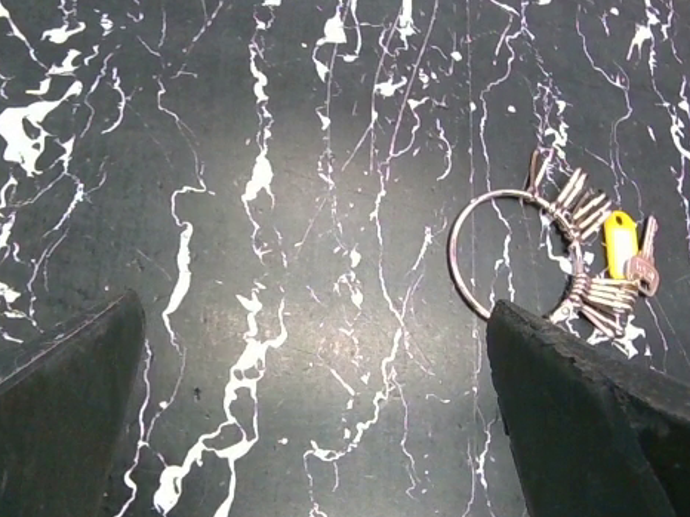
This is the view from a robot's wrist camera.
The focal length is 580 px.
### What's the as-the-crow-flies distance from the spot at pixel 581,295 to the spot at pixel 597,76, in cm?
15.7 centimeters

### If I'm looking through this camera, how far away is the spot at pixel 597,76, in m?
0.393 meters

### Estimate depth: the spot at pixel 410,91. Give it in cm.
35.4 centimeters

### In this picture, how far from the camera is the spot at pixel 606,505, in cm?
9.1 centimeters

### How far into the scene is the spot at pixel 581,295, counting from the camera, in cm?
34.2 centimeters

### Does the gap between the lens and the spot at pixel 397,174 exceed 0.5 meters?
no

